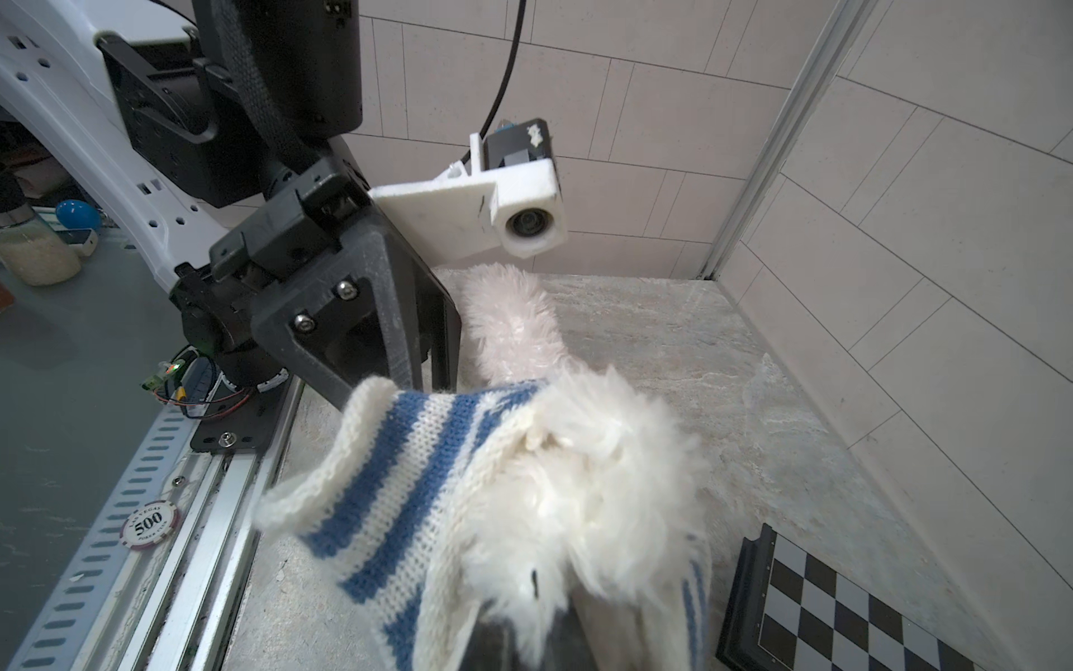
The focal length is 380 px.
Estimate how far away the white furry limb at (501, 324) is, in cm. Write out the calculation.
Actual size: about 4.1 cm
Edge pixels: (469, 334), (555, 308)
Size in pixels = sqrt((555 - 469)^2 + (334 - 308)^2) = 90 px
Distance = focal length * actual size / size in pixels = 380 * 4.1 / 90 = 17.3 cm
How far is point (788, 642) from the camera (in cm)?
31.8
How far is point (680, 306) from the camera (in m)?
0.690
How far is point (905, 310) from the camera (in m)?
0.479
